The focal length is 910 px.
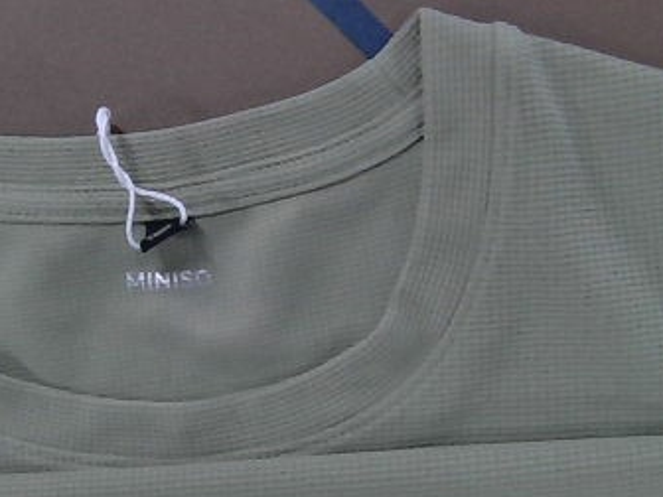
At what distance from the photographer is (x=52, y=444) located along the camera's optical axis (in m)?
0.270

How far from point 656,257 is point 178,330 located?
0.439 feet

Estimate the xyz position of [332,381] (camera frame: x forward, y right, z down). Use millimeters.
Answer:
(264, 0, 39)

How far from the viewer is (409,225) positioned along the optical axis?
263 millimetres

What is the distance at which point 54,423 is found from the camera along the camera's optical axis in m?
0.270

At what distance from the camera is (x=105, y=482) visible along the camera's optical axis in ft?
0.882

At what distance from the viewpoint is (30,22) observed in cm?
27.0

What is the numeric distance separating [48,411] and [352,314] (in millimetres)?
98

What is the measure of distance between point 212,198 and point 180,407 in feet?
0.207

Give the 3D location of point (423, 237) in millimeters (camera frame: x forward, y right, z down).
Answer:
(262, 25, -3)

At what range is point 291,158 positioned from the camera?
0.265 m

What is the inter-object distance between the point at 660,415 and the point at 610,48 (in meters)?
0.100

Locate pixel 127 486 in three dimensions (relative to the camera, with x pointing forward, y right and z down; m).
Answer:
(0.268, -0.062, 0.072)

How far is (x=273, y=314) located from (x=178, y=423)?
0.044 metres

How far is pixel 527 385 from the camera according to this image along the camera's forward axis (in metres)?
0.261

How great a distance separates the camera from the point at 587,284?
25.9 centimetres

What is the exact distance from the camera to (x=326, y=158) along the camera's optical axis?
0.264 meters

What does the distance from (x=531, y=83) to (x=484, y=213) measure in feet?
0.121
